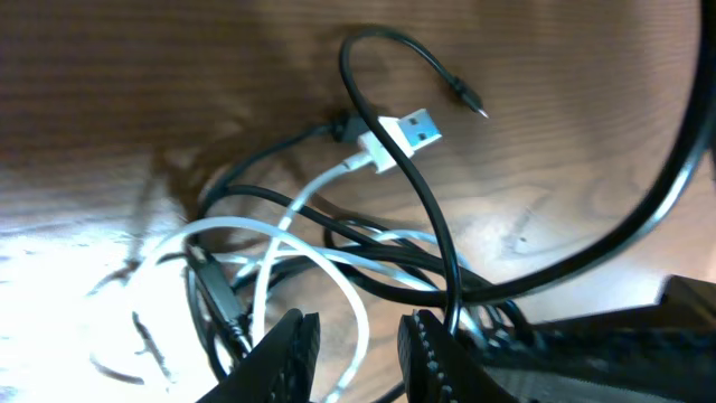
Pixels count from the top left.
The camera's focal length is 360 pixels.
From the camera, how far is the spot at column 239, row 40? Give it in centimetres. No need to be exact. 12
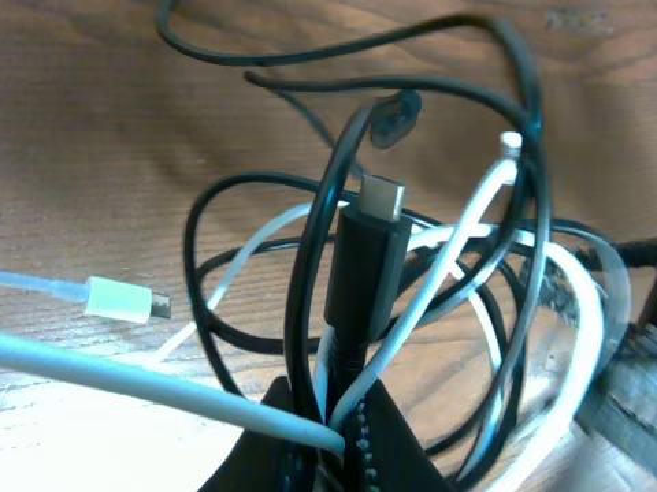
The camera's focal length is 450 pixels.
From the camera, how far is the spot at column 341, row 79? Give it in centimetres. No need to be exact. 25
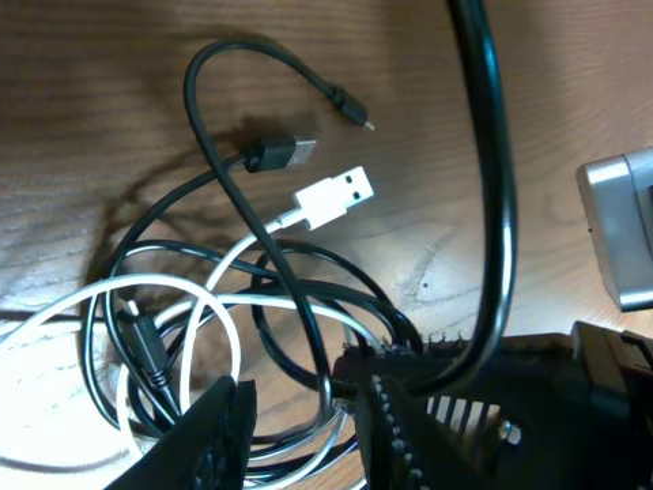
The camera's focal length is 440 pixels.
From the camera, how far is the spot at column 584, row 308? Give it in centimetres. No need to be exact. 53
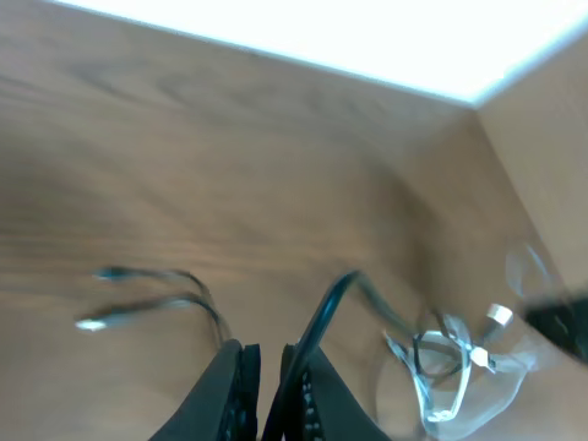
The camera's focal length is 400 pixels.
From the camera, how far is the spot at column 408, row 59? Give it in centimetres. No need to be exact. 75
